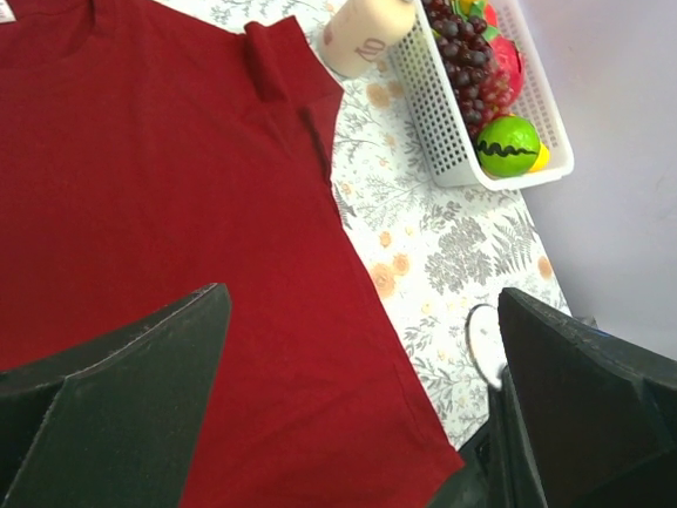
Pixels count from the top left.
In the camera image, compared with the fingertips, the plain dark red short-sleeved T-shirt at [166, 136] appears higher.
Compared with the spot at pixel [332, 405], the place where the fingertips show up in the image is higher.
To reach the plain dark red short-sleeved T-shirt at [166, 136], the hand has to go left.
